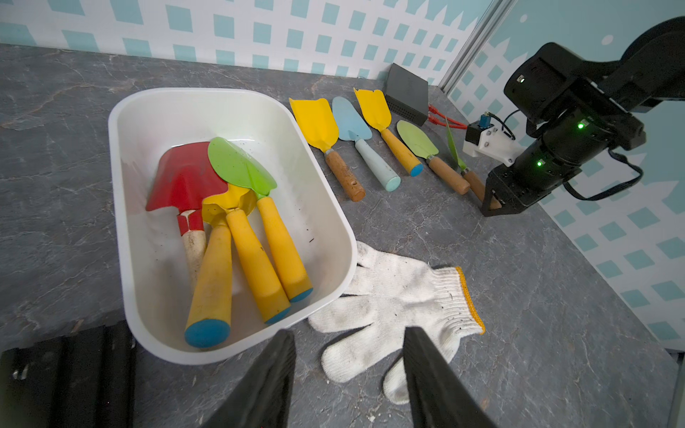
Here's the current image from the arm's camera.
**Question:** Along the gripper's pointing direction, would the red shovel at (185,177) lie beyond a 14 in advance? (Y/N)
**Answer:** N

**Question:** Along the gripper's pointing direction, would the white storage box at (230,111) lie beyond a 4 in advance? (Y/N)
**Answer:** Y

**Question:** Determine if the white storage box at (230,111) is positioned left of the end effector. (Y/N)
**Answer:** Y

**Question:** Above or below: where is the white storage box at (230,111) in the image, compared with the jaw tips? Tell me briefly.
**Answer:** The white storage box at (230,111) appears above the jaw tips in the image.

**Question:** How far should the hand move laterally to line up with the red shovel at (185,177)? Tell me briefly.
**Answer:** Around 6.1 in to the left.

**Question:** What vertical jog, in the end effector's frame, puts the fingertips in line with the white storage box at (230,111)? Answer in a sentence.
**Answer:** Move 2.2 in up.

